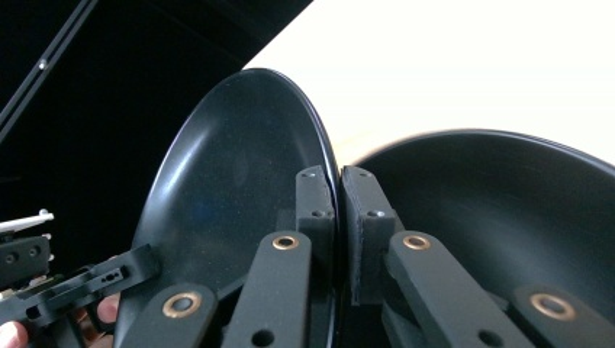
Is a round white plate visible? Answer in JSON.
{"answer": false}
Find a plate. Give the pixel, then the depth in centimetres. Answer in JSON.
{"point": [232, 180], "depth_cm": 18.3}
